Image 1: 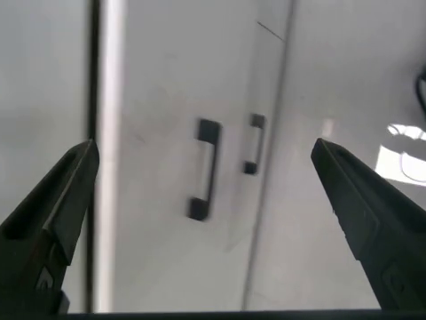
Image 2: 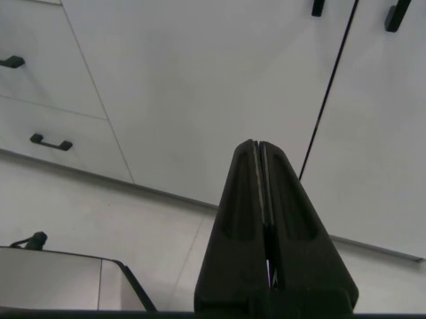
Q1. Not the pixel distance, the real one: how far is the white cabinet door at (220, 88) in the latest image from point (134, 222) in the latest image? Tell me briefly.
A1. Straight line: 501 millimeters.

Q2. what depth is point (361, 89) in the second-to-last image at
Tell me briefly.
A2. 603 millimeters or so.

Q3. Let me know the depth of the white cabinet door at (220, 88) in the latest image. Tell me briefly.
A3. About 456 millimeters.

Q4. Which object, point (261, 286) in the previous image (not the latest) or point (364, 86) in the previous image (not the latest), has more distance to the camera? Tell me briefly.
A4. My answer is point (261, 286) in the previous image (not the latest).

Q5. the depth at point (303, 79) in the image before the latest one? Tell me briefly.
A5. Depth: 654 millimeters.

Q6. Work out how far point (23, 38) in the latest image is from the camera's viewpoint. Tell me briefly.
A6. Approximately 505 millimeters.

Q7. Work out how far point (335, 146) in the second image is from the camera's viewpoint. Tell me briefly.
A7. Around 477 millimeters.

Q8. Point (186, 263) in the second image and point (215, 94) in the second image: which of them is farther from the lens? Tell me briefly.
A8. Point (186, 263) in the second image is more distant.

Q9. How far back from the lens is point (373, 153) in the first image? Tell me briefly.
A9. About 606 millimeters from the camera.

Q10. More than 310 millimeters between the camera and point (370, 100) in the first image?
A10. yes

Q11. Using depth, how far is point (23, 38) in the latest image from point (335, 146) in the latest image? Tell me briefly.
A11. Estimated: 550 millimeters.

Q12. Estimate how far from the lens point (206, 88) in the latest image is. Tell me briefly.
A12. Estimated at 462 millimeters.

